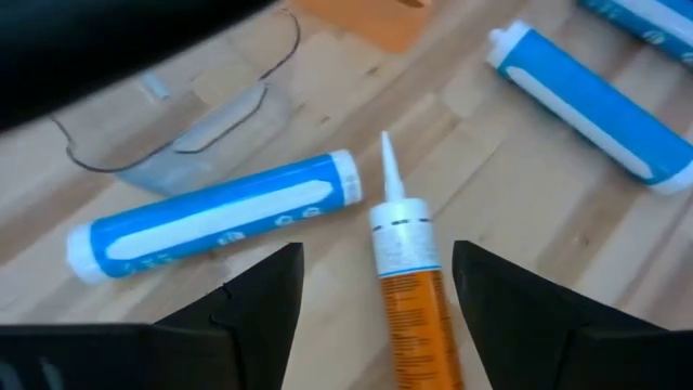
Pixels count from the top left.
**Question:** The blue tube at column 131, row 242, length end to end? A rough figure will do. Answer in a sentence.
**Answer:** Along its longest axis, the blue tube at column 131, row 242 measures 9 inches.

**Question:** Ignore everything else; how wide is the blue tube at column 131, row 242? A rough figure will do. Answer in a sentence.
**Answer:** Width-wise, the blue tube at column 131, row 242 comes in at 2 inches.

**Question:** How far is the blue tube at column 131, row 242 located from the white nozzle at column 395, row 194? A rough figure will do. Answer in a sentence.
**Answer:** Measured point to point, the blue tube at column 131, row 242 and the white nozzle at column 395, row 194 are 8 inches apart.

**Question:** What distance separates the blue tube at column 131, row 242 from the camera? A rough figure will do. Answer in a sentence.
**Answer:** Seen from the camera, the blue tube at column 131, row 242 lies at a depth of 10 inches.

